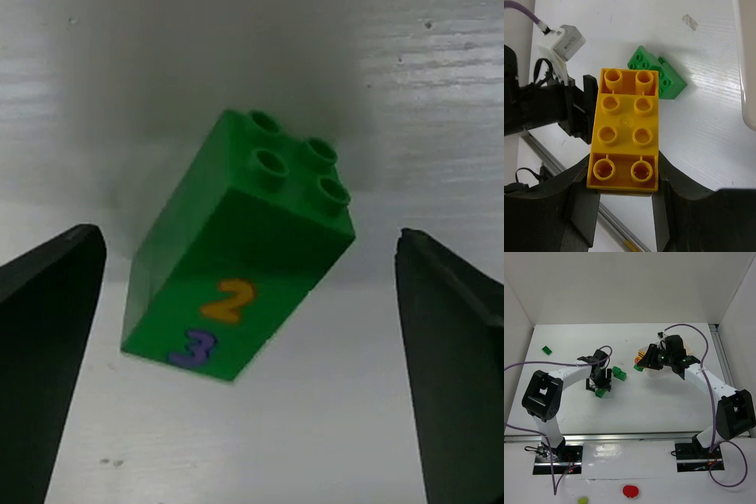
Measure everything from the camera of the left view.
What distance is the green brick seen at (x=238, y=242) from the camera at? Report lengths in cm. 12.7 cm.
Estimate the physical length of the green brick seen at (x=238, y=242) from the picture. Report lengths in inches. 2.6 in.
